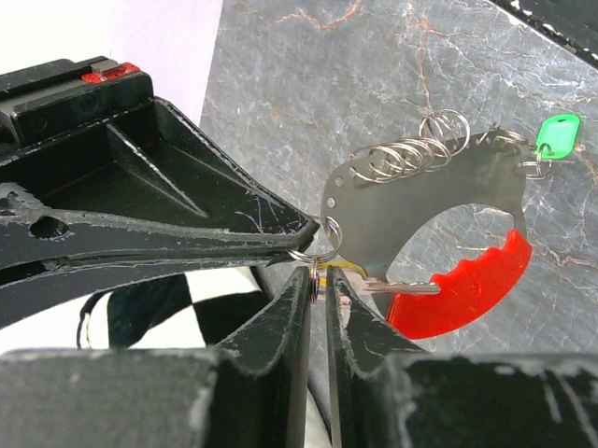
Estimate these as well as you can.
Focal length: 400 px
depth reading for pixel (27, 343) - 72.2 centimeters
distance to pixel (571, 280) minus distance to pixel (115, 66) - 13.0 centimeters
estimated depth of pixel (4, 91) - 12.8 centimeters
measured depth of pixel (536, 55) - 28.1 centimeters
pixel (470, 266) depth (from camera) - 19.5 centimeters
pixel (105, 323) camera depth - 66.9 centimeters
